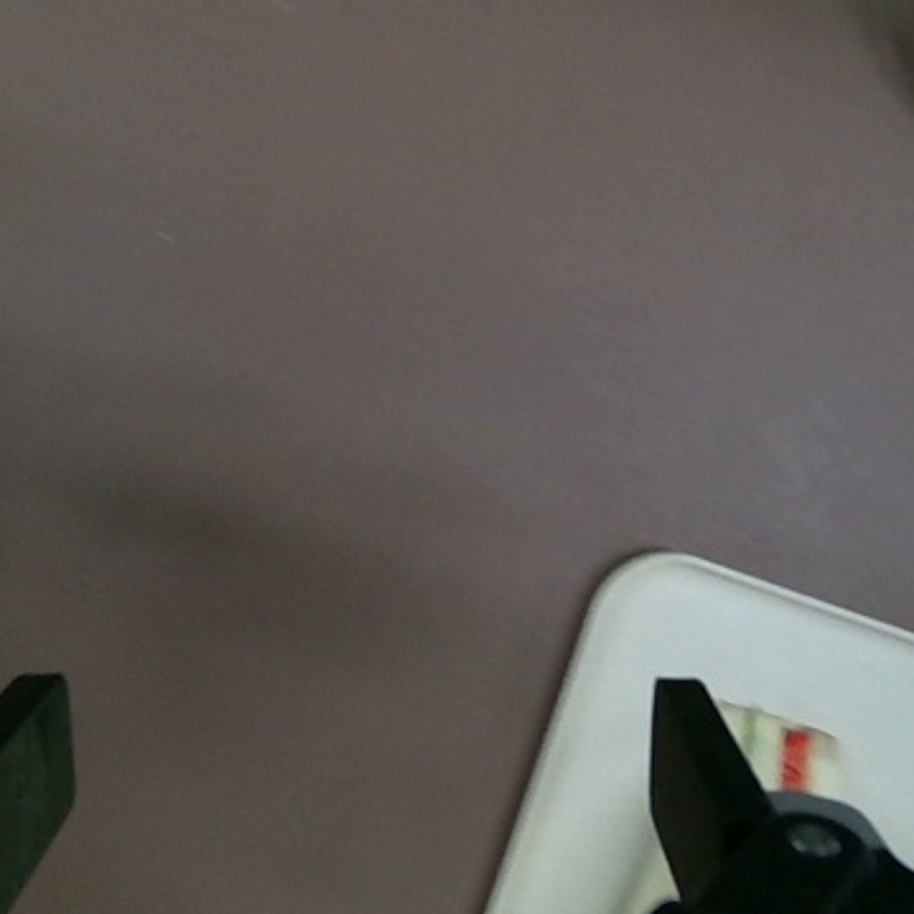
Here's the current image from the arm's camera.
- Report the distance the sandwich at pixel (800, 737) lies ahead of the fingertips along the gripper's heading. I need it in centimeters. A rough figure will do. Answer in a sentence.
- The axial distance from the jaws to the sandwich at pixel (800, 737) is 22 centimeters.
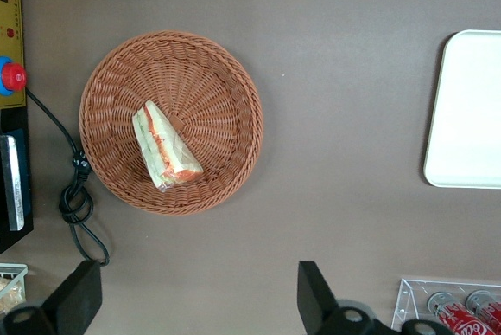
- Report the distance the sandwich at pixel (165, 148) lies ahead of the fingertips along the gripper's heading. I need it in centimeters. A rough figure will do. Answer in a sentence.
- The axial distance from the jaws to the sandwich at pixel (165, 148) is 34 centimeters.
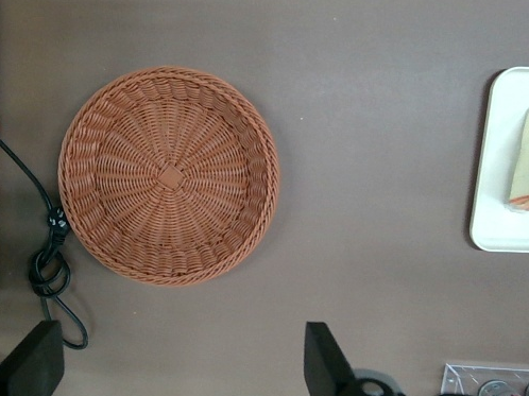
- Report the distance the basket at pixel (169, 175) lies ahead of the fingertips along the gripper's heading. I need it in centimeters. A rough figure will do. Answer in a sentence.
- The axial distance from the jaws to the basket at pixel (169, 175) is 43 centimeters.
